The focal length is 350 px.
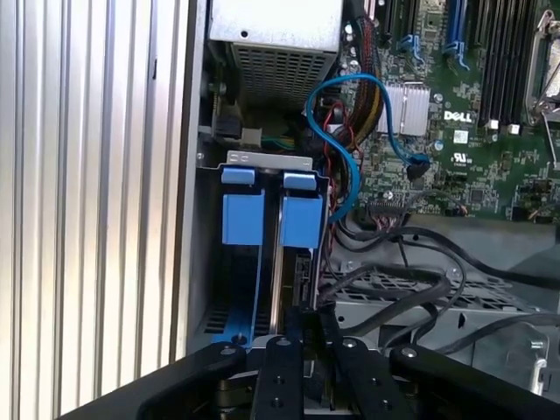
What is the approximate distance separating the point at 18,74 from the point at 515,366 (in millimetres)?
449

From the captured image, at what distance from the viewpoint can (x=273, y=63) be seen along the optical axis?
7.36 inches

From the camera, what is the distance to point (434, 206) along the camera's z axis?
0.325 metres

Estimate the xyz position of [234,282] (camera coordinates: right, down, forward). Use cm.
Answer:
(-3.9, 6.0, 30.9)

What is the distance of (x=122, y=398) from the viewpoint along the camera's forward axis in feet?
0.266

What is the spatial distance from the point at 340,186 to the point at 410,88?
0.422 feet

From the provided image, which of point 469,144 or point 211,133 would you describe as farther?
point 469,144

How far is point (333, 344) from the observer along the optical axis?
0.374ft

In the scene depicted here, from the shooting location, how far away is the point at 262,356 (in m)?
0.111

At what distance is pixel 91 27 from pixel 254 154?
0.815 feet

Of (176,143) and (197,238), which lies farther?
(176,143)

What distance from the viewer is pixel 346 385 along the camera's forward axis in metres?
0.090

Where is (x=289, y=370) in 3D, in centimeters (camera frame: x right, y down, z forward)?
(0.3, 4.2, 9.3)

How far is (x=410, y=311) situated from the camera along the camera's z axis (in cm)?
25.0

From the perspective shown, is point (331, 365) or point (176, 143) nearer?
point (331, 365)

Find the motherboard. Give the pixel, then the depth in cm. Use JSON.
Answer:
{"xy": [455, 149], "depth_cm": 32.0}

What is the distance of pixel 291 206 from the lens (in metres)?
0.181

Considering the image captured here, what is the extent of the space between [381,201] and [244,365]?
0.247 m
